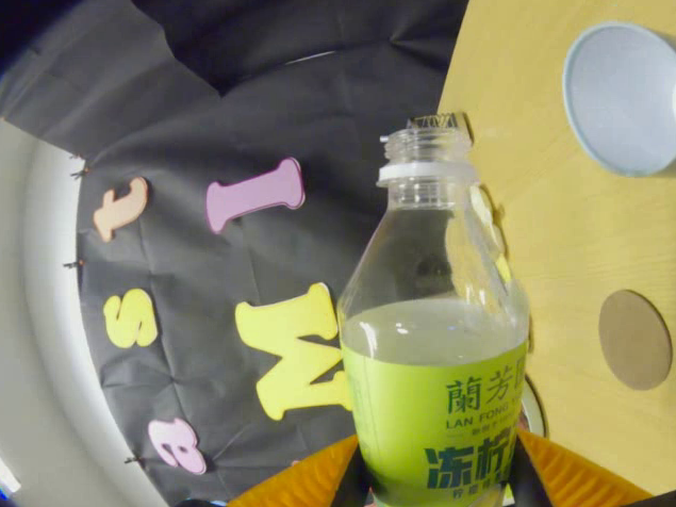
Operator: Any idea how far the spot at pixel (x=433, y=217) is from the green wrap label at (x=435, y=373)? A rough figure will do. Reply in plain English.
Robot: Roughly 5 centimetres in a straight line.
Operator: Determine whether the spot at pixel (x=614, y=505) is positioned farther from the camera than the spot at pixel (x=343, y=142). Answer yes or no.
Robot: No.
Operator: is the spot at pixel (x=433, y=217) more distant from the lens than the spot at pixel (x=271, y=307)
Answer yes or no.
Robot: No.
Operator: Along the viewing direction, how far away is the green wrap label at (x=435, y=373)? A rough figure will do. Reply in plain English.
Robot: Around 8 centimetres.
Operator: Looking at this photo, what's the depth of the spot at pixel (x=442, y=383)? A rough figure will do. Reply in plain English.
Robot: That's 8 centimetres.
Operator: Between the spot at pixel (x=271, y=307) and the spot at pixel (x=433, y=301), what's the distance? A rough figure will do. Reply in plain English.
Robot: roughly 80 centimetres
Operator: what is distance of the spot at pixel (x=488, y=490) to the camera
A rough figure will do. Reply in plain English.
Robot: Estimated at 8 centimetres.
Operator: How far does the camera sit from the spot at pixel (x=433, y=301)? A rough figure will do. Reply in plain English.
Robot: Depth: 8 centimetres.
